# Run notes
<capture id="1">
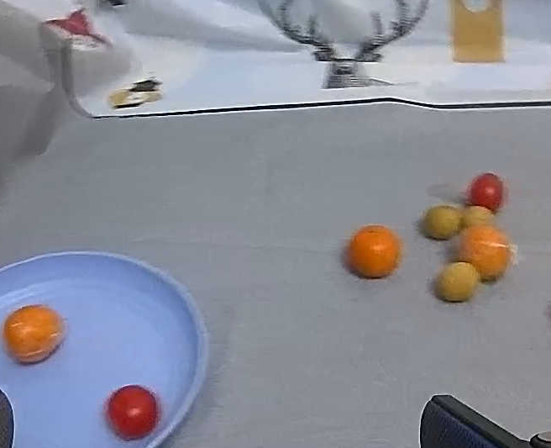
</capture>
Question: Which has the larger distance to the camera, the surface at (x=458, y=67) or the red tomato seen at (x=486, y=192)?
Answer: surface at (x=458, y=67)

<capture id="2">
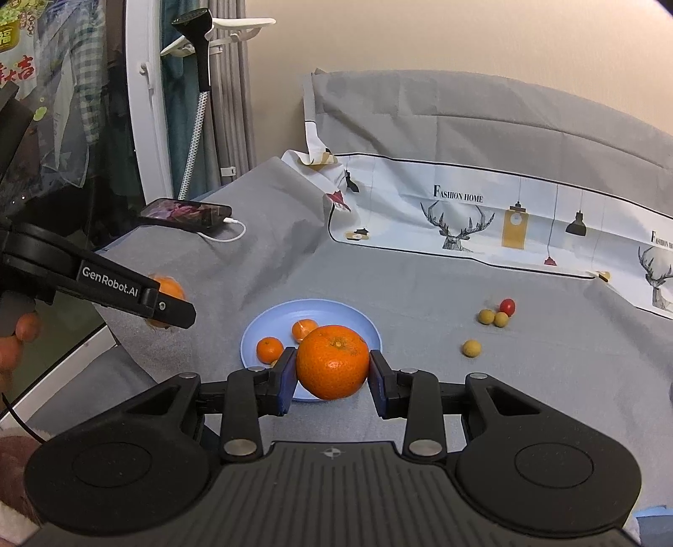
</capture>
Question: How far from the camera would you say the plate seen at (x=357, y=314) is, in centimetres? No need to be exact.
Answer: 49

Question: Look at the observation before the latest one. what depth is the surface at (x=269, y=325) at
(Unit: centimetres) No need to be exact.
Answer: 42

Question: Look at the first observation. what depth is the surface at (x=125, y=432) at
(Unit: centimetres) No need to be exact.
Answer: 33

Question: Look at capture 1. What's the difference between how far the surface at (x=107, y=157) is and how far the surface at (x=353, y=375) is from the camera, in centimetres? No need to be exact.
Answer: 21

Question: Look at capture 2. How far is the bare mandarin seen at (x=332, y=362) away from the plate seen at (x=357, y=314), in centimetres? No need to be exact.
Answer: 37

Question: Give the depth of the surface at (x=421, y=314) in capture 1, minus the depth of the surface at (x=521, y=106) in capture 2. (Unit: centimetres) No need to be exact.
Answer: -15

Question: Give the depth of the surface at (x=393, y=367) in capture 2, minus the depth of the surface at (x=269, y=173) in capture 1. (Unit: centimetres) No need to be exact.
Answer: -12

